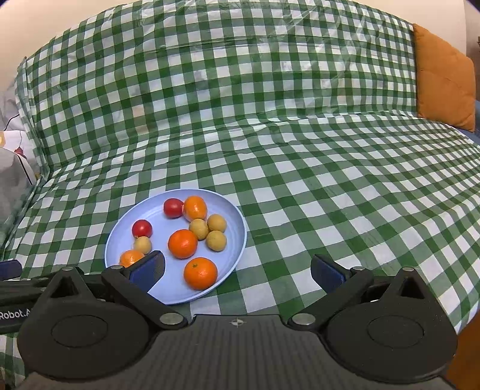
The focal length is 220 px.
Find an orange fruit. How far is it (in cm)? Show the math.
Location: (200, 272)
Opposite edges: (183, 273), (217, 273)
Size in the image = 217 − 183 = 34 px
Physical size ≈ 3.8 cm
Distance = focal length × physical size / size in the image = 220 × 3.8 / 34 = 24.6 cm
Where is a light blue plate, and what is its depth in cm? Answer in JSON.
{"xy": [170, 290], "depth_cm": 24.9}
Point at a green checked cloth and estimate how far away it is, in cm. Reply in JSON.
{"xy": [282, 107], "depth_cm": 61.4}
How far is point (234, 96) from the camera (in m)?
0.579
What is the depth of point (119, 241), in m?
0.301
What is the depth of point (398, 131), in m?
0.547
